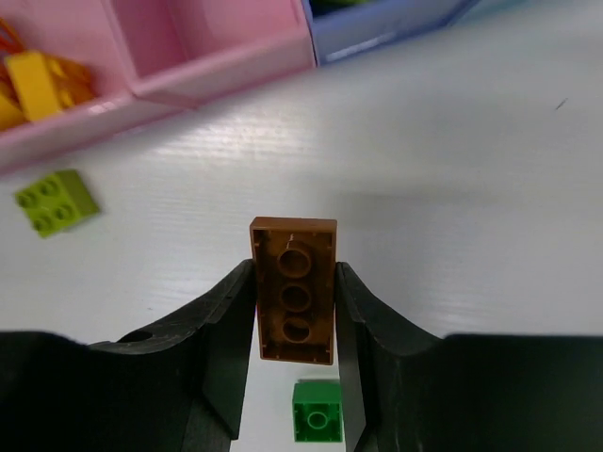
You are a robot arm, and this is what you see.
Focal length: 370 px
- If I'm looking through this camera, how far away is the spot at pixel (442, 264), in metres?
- 0.231m
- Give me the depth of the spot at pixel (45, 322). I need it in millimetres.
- 255mm
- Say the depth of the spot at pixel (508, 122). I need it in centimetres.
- 21.0cm
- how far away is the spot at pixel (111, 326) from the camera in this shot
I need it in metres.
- 0.253m
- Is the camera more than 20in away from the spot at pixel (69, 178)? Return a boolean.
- false
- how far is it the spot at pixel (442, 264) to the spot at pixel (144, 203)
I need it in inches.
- 7.5in
